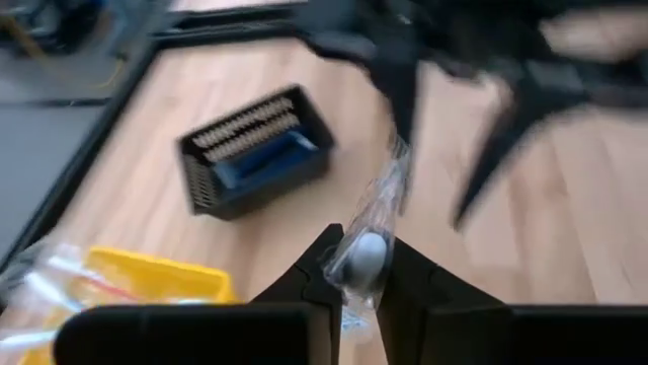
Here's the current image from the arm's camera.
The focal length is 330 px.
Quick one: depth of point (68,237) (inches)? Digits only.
15.3
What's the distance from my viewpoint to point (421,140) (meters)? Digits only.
0.364
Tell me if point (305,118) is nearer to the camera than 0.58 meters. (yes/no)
yes
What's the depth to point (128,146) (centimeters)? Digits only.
45.4
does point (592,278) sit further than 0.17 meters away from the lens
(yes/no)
yes
